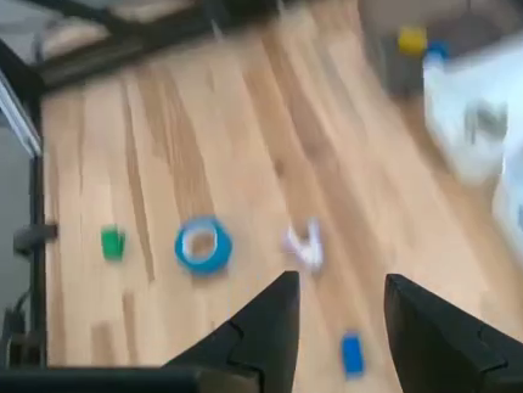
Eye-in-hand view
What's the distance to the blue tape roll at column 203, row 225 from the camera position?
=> 463 mm
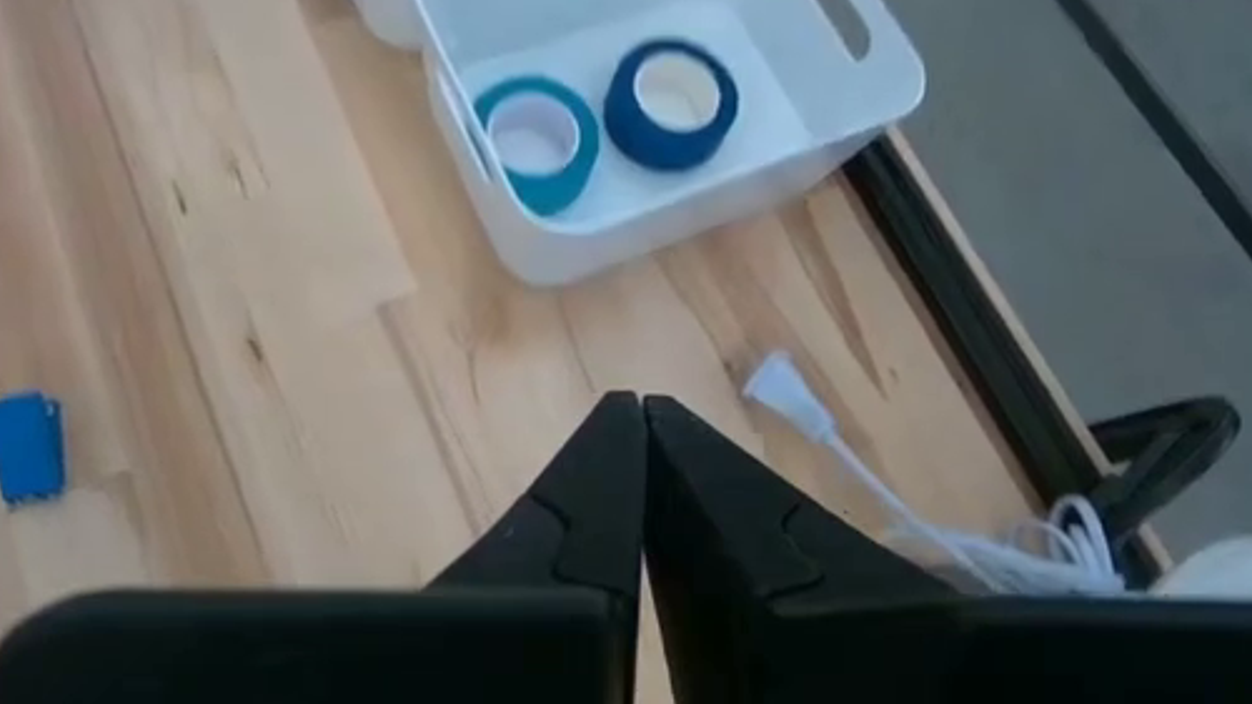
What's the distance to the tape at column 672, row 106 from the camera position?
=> 391 mm
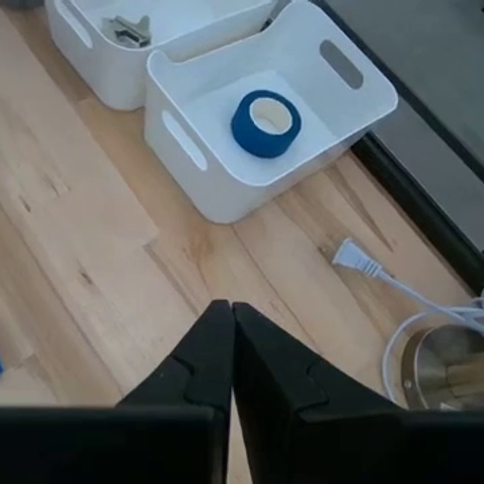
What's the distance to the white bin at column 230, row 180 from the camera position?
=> 313 mm
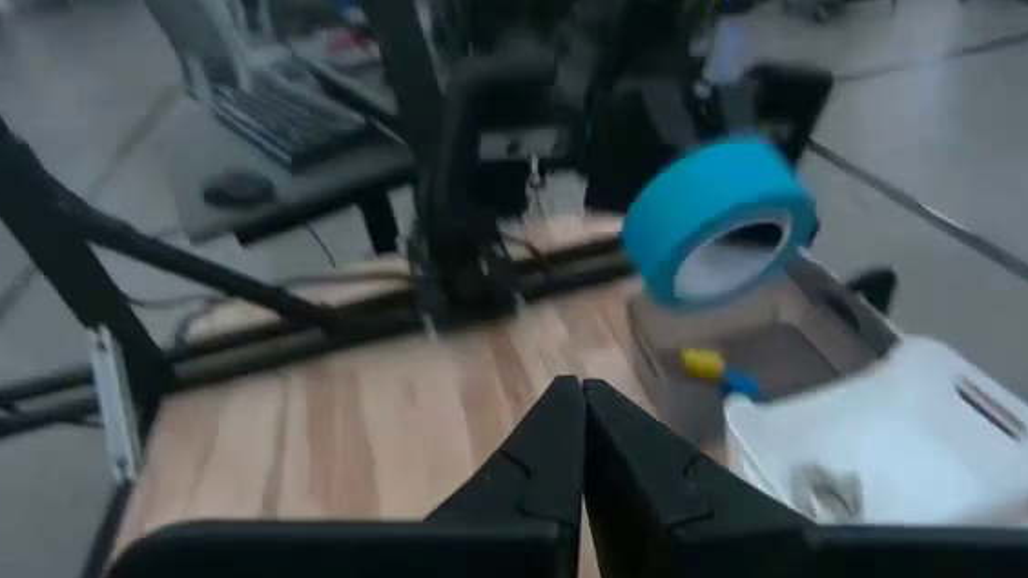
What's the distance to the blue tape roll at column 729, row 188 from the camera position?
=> 180 mm
